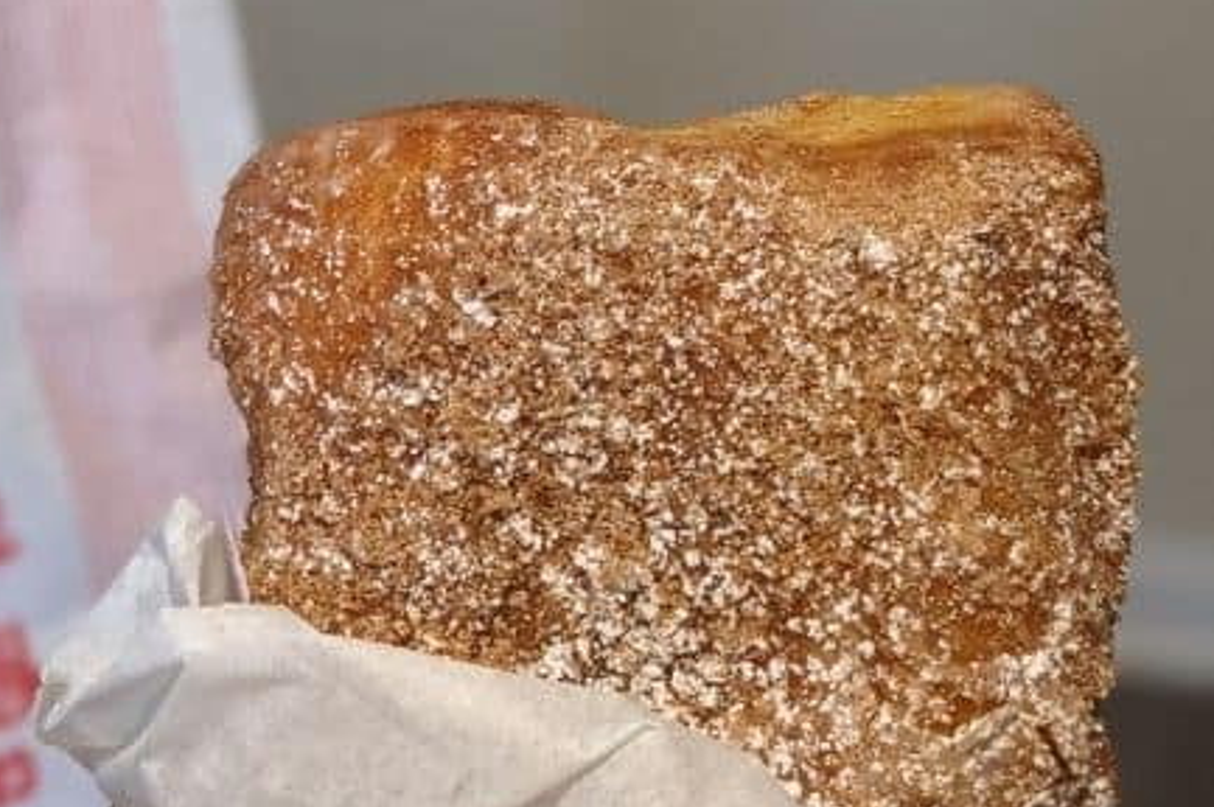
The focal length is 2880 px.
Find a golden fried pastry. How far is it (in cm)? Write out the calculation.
Pixel: (727, 449)
Edges: (231, 197), (1106, 643)
Size in the image = √((1106 - 231)² + (643 - 197)²) = 982 px
Real size ≈ 11.7 cm
Distance = focal length × real size / size in the image = 2880 × 11.7 / 982 = 34.3 cm
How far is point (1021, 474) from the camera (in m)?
0.34
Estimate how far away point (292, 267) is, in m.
0.35
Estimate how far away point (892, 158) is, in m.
0.35
